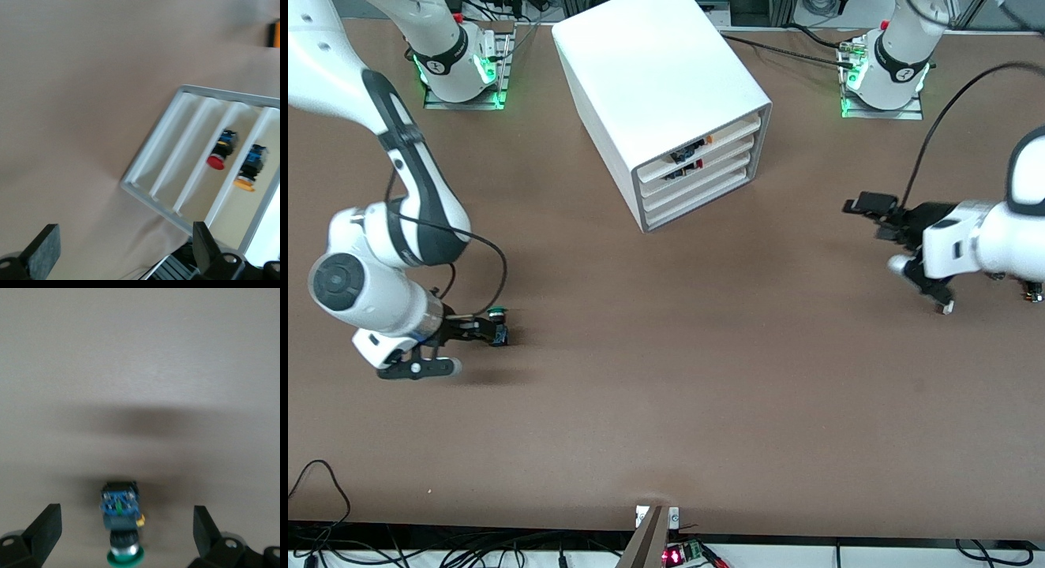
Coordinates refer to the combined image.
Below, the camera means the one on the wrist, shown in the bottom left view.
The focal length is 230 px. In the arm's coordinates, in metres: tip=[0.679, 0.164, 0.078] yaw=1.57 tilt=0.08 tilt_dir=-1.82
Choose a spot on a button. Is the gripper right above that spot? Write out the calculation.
Button: at (121, 521)
Where the gripper would land: (138, 478)
Gap right in the image ≈ -0.014 m
Gap up in the image ≈ -0.032 m
Image right, in the arm's axes = (cos(yaw), sin(yaw)) = (cos(1.57), sin(1.57)) = (0.001, 1.000)
Image up, in the arm's axes = (-sin(yaw), cos(yaw)) = (-1.000, 0.001)
Move = gap right * image right + gap up * image up = -0.014 * (0.001, 1.000) + (-0.032) * (-1.000, 0.001) = (0.032, -0.014) m
New position = tip + move = (0.679, 0.164) + (0.032, -0.014) = (0.711, 0.150) m
Length of the move = sqrt(0.032^2 + (-0.014)^2) = 0.035 m
Lined up (within 0.02 m)? 0.035 >= 0.02, so no
